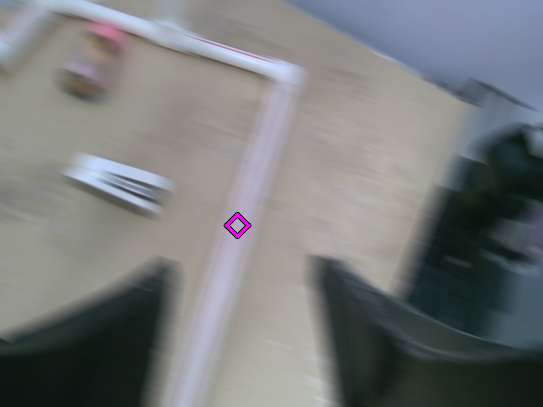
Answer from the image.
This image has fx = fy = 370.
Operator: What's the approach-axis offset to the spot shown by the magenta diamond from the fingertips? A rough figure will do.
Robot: approx. 20 cm
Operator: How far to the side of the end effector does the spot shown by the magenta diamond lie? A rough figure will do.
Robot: 3 cm left
